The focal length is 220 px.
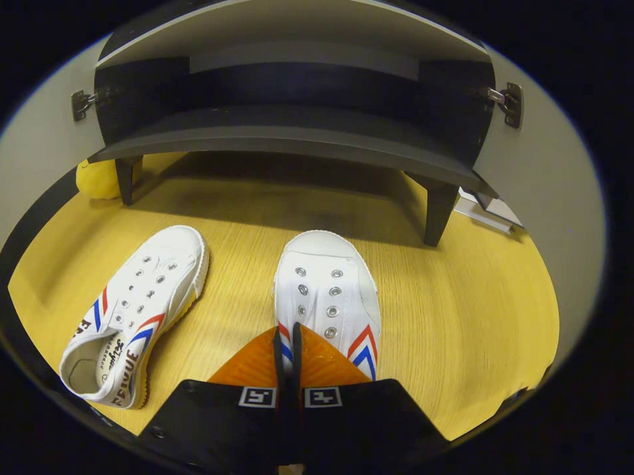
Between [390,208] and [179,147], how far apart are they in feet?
0.891

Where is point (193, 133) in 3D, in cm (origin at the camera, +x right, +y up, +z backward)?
(-11.6, 11.8, -15.7)

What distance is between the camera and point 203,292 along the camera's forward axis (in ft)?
0.544

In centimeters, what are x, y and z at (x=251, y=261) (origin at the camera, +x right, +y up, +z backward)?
(-6.3, -2.7, -19.8)

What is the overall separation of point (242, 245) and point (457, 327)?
249 millimetres

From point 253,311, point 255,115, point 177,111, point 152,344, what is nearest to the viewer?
point 152,344

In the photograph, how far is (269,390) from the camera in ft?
0.199

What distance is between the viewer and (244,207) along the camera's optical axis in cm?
25.2

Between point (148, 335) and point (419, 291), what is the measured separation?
0.243 meters

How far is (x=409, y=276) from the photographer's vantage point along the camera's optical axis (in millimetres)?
206

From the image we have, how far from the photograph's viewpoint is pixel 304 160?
0.359 meters

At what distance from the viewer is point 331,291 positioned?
0.154m

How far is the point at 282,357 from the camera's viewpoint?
98 millimetres

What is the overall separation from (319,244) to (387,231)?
0.111 metres

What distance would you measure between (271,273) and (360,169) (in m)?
0.273

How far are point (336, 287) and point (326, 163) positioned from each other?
0.915 ft

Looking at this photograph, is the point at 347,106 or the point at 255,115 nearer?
the point at 255,115

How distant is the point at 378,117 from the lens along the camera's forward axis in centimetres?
28.8

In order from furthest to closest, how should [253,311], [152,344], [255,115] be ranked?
1. [255,115]
2. [253,311]
3. [152,344]

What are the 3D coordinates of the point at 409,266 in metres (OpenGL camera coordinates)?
(0.103, -0.036, -0.216)

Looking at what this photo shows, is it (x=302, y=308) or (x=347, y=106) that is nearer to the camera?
(x=302, y=308)

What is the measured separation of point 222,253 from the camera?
0.199m

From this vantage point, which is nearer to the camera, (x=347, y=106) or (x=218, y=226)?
(x=218, y=226)
